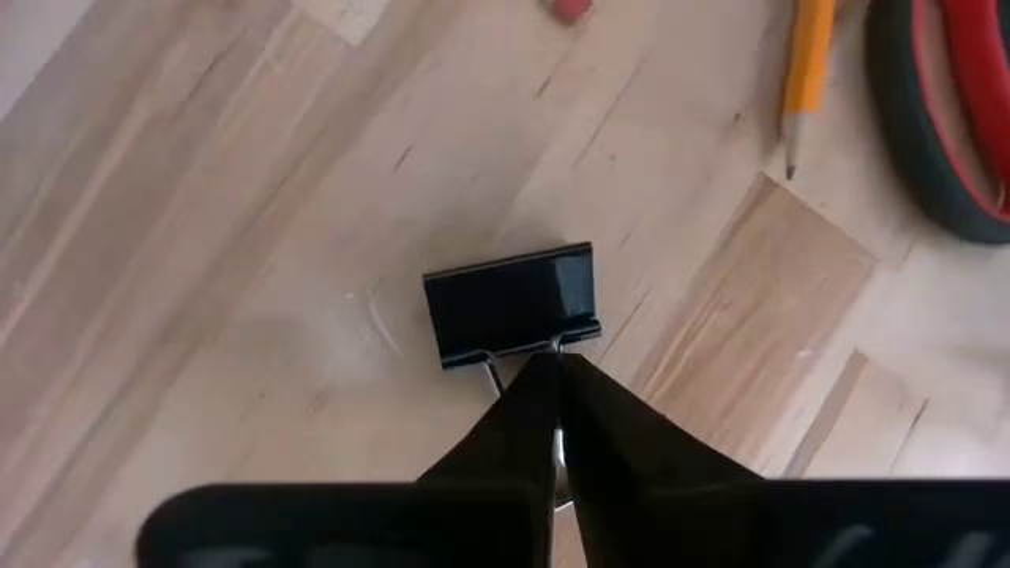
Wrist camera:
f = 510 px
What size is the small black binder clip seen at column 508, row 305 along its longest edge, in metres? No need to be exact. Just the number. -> 0.03
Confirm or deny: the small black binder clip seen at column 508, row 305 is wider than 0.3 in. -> Yes.
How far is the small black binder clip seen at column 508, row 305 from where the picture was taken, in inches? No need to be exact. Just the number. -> 4
